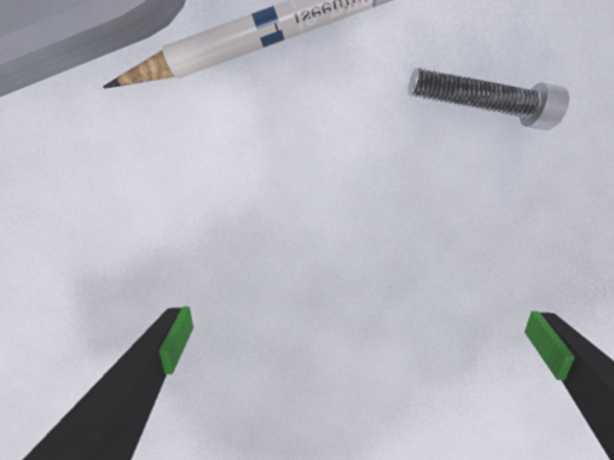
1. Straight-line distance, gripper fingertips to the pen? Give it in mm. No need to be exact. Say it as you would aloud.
Eighty-three millimetres.
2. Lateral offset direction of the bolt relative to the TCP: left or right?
Right.
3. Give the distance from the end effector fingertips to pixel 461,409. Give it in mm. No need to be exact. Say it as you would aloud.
Sixty millimetres.
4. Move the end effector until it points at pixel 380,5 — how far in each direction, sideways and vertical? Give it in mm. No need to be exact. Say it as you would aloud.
Right by six millimetres, up by seventy-eight millimetres.
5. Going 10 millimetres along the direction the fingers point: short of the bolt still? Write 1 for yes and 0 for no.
1
